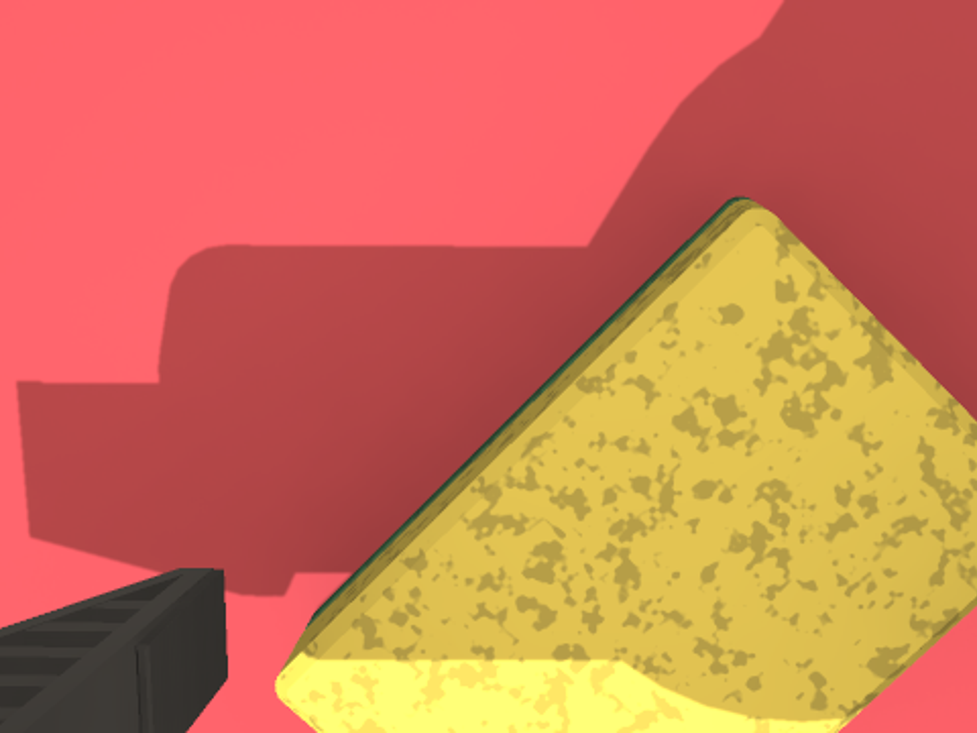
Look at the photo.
To aim directly at the sponge, the end effector must shift, in its own camera frame, up.
From the hand's current position, the spot at pixel <414, 351> is to the left.
In the wrist camera frame, the gripper points at the spot at pixel <414, 351> by going up.
The straight-line distance between the gripper tips and the spot at pixel <127, 528> is 8 cm.
The fingertips will meet the spot at pixel <973, 656> after a gripper-frame move of 5 cm to the right, 1 cm down and 2 cm forward.
